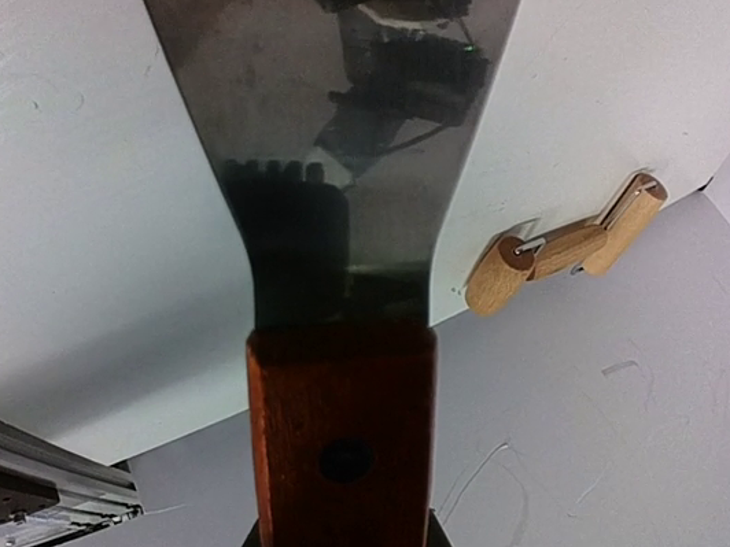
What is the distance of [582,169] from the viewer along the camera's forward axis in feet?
0.895

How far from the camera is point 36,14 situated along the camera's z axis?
0.247 feet

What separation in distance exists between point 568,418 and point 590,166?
221mm

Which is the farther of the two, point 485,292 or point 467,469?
point 467,469

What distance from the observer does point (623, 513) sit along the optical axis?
13.11 inches

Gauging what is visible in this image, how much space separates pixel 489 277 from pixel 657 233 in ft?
1.107

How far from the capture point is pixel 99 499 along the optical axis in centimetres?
29.5

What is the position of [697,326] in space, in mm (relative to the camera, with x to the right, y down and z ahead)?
(367, 54, 429)

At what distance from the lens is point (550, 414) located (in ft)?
1.233

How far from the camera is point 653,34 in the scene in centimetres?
18.8

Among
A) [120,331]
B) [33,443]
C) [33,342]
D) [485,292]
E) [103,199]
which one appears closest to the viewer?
[103,199]

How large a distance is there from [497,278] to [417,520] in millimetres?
241

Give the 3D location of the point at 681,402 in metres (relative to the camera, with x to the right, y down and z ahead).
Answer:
(0.316, 0.124, 0.386)

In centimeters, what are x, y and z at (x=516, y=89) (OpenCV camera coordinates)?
(6.3, -7.6, 18.0)

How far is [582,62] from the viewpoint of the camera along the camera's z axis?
7.19 inches

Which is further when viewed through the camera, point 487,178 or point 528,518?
point 528,518

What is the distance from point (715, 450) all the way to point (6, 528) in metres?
0.639

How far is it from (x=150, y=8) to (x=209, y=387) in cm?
22.4

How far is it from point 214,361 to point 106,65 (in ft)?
0.588

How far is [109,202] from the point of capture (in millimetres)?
129

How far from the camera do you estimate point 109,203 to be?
0.129 metres

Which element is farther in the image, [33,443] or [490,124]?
[33,443]

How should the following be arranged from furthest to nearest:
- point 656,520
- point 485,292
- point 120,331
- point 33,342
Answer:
point 656,520 > point 485,292 > point 120,331 > point 33,342
